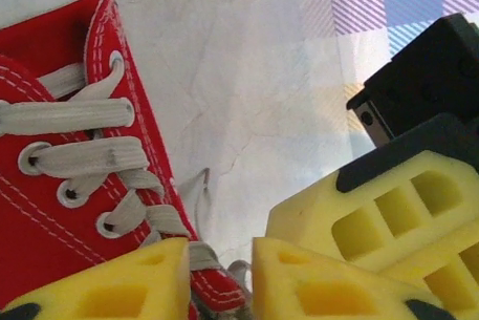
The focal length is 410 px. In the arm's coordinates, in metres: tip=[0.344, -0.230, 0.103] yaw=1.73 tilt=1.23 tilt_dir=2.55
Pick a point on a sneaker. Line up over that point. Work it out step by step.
Sneaker: pixel (30, 175)
Spot straight below the gripper: (53, 255)
Gap right in the image ≈ -0.014 m
Gap up in the image ≈ 0.020 m
Image right, in the arm's axes = (cos(yaw), sin(yaw)) = (cos(1.73), sin(1.73)) = (-0.159, 0.987)
Image up, in the arm's axes = (-sin(yaw), cos(yaw)) = (-0.987, -0.159)
Move = gap right * image right + gap up * image up = -0.014 * (-0.159, 0.987) + 0.020 * (-0.987, -0.159) = (-0.018, -0.017) m
New position = tip + move = (0.344, -0.230) + (-0.018, -0.017) = (0.326, -0.247) m
Length of the move = sqrt((-0.018)^2 + (-0.017)^2) = 0.025 m
Already lined up (within 0.02 m)? 0.025 >= 0.02, so no
